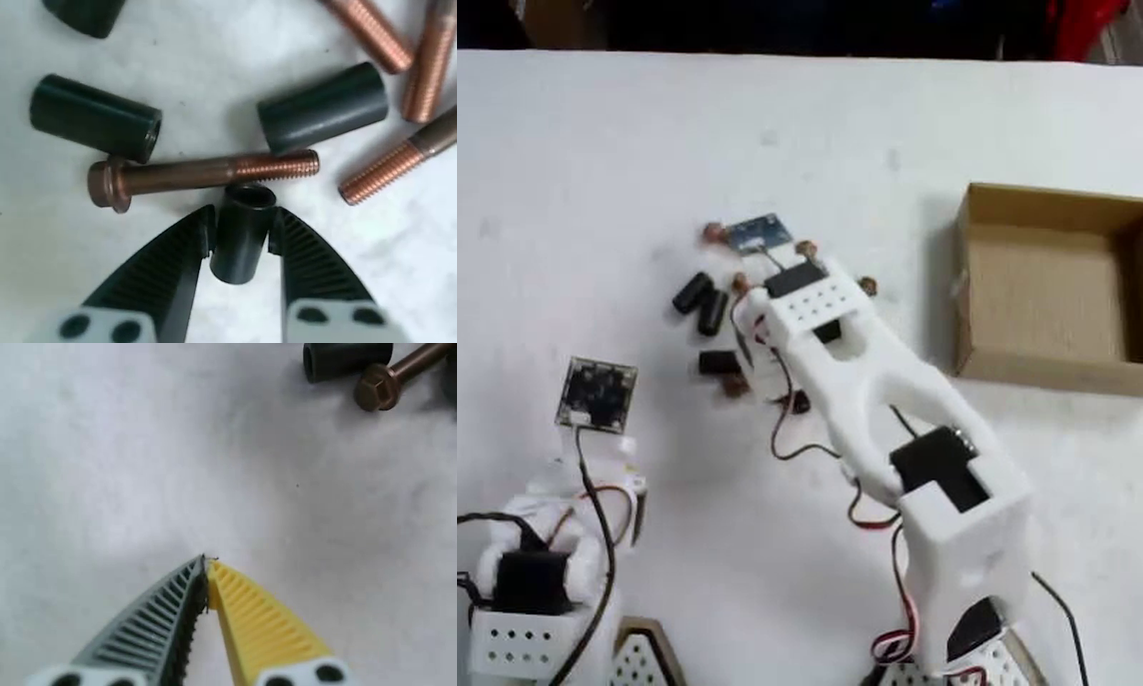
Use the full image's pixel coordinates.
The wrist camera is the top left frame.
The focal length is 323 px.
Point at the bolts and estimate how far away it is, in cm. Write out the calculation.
Position in the image: (202, 175)
Opposite edges: (88, 185), (286, 178)
Span in the image = √((286 - 88)² + (185 - 178)²) = 198 px
Actual span ≈ 7.0 cm
Depth = focal length × actual span / span in the image = 323 × 7.0 / 198 = 11.4 cm
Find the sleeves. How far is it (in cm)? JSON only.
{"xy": [324, 108], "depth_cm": 9.9}
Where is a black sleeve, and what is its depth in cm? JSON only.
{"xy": [243, 231], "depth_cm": 11.5}
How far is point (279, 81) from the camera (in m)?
0.106
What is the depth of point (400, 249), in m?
0.130
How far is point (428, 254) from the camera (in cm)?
13.0
